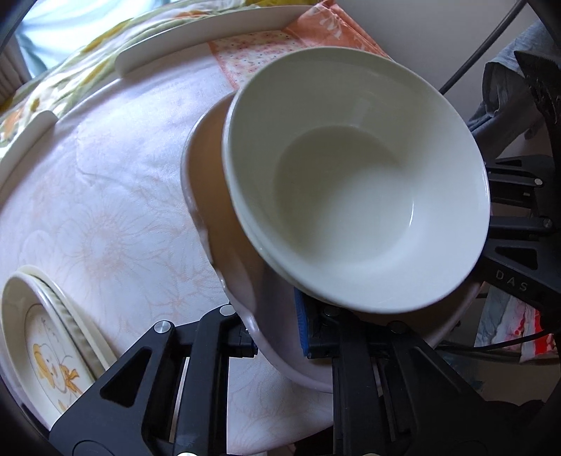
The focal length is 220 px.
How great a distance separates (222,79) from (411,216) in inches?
7.63

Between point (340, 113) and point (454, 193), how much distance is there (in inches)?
3.20

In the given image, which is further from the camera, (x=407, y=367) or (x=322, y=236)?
(x=322, y=236)

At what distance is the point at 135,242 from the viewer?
0.12 m

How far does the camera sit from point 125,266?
0.382ft

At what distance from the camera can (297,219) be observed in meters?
0.11

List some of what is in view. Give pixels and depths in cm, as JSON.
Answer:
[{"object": "pale floral cloth", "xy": [105, 218], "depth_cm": 12.3}]

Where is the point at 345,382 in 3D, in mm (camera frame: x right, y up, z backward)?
(18, -47, -45)

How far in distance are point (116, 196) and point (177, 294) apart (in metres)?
0.09

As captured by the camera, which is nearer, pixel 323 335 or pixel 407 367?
pixel 407 367

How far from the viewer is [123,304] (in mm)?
109

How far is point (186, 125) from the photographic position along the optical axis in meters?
0.15

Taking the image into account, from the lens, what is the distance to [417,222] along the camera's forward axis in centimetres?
11.1

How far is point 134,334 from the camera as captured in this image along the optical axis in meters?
0.10

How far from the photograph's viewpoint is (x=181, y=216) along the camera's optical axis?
13.1 cm

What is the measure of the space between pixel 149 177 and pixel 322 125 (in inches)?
4.90

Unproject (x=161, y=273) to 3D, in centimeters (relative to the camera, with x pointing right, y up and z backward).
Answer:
(-7.6, -3.7, -11.9)

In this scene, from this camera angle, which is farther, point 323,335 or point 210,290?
point 210,290
